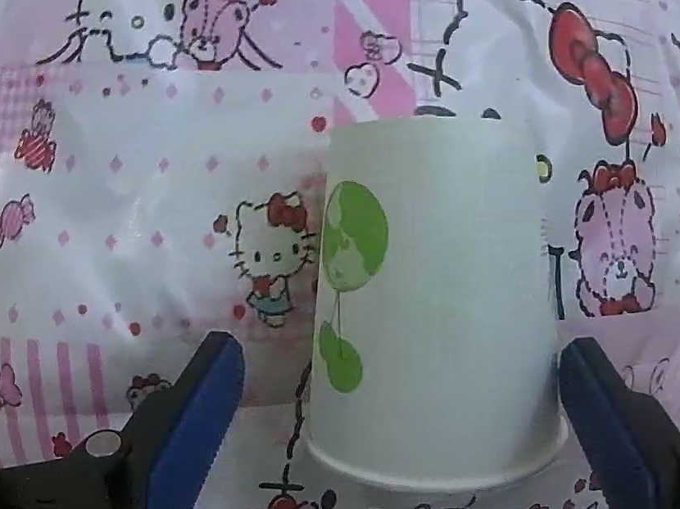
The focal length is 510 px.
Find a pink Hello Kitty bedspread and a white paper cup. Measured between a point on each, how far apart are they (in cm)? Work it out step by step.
Pink Hello Kitty bedspread: pixel (75, 34), depth ≈ 13.0 cm
White paper cup: pixel (435, 319), depth ≈ 10.5 cm
Difference across the image ≈ 13.6 cm
Depth difference = 13.0 - 10.5 = 2.5 cm
Total distance = √(difference across the image² + depth difference²) = √(13.6² + 2.5²) = 13.8 cm
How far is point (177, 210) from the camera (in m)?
0.137
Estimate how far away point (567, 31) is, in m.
0.184
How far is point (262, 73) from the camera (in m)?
0.153
